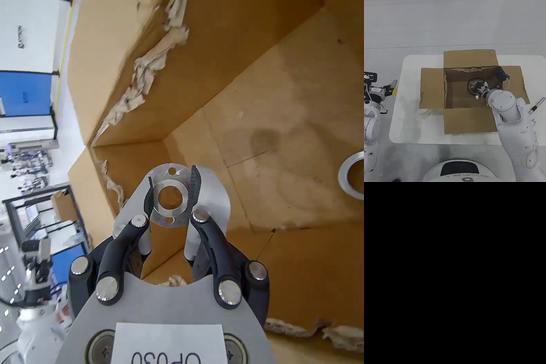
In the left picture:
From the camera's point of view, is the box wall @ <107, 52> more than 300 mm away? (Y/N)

N

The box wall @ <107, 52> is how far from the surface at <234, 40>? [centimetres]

Just about 12.9 cm.

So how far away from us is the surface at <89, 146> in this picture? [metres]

0.261 m from the camera.

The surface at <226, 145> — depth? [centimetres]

The surface at <226, 145> sits about 26.1 cm away.

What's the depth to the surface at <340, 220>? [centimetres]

It's 18.4 cm away.

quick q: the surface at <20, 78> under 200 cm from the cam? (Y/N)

N

